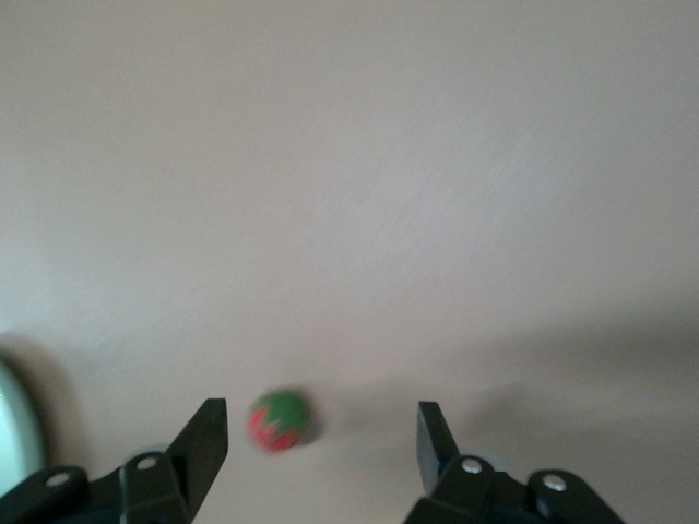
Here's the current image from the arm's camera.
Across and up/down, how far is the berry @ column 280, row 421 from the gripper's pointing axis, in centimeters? left: 2.7 cm and down: 3.2 cm
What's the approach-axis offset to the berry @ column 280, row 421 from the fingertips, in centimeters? about 5.8 cm
